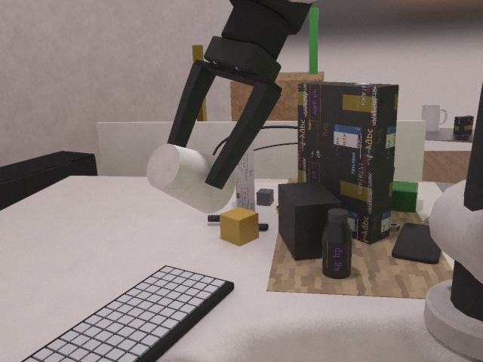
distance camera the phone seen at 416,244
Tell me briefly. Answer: 77.7 centimetres.
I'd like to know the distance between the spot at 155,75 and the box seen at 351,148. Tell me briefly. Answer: Just about 343.5 centimetres.
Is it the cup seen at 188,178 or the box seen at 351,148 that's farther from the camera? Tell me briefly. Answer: The box sits farther back.
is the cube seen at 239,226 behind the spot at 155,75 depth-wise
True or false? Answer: false
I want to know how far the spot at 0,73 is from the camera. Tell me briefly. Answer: 267.7 centimetres.
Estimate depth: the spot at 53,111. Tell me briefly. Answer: Estimated at 304.2 centimetres.
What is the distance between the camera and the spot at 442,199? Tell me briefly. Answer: It's about 55.5 centimetres away.
